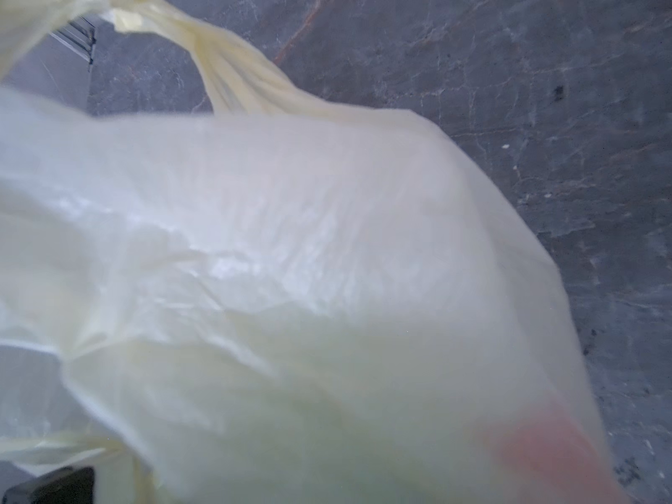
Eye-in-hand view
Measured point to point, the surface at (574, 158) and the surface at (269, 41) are 25.2 centimetres apart.
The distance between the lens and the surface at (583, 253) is 17.1 centimetres.
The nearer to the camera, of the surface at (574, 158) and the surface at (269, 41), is the surface at (574, 158).
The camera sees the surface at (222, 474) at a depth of 15.4 centimetres.
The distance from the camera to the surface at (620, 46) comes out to 17.5 centimetres.
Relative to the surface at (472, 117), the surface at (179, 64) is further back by 10.0 centimetres.
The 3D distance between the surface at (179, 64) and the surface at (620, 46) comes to 36.3 centimetres.
